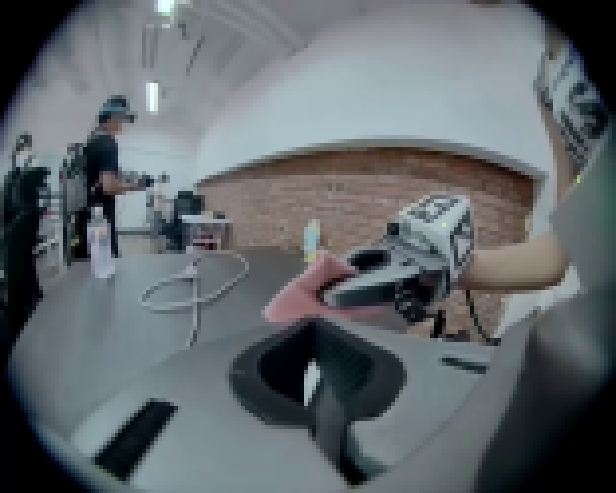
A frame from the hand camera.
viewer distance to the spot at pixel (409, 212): 6.3 inches
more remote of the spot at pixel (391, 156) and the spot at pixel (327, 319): The spot at pixel (391, 156)
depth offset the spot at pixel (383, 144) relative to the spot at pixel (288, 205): -21.5 inches
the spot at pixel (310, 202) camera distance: 40.0 inches
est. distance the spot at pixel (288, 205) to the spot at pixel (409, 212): 42.4 inches
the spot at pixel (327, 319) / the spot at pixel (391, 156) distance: 34.7 inches
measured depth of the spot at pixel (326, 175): 36.1 inches
